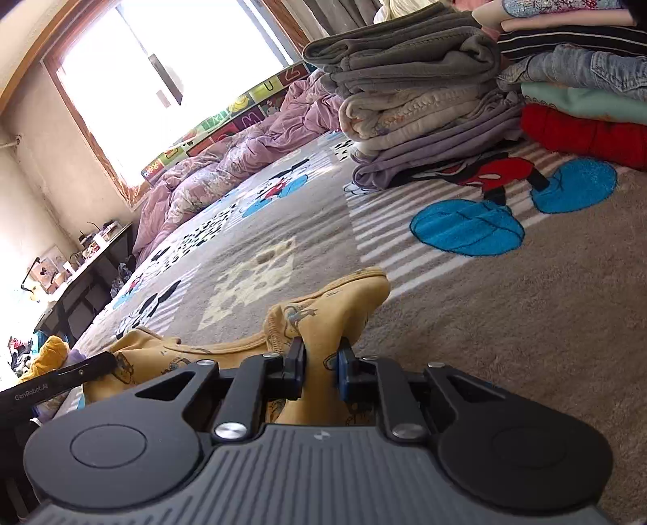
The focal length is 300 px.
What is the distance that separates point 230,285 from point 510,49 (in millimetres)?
475

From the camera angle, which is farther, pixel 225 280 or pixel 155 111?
pixel 155 111

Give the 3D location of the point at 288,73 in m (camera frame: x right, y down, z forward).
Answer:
(-0.171, -1.108, 1.406)

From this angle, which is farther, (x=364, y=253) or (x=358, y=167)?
(x=358, y=167)

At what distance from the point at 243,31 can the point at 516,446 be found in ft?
6.745

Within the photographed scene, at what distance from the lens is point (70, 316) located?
160.3cm

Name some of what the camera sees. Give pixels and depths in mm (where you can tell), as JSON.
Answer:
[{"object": "blanket", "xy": [506, 323], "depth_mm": 147}, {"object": "cluttered dark desk", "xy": [89, 258]}, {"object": "yellow garment", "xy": [336, 299]}]

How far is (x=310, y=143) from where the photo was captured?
3.947ft

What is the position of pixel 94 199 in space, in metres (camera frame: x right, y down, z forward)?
(-1.649, -0.538, 1.701)

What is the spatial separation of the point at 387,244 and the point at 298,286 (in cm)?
9.9

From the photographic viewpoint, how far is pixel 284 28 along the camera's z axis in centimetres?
130.6

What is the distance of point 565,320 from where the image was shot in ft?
0.401

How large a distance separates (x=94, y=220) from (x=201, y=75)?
4.311 ft

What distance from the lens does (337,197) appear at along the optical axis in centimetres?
45.7

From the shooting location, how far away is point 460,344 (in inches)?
6.11

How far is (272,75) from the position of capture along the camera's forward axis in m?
1.411

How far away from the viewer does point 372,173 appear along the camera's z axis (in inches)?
15.67

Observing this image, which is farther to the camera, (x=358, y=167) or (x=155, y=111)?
(x=155, y=111)
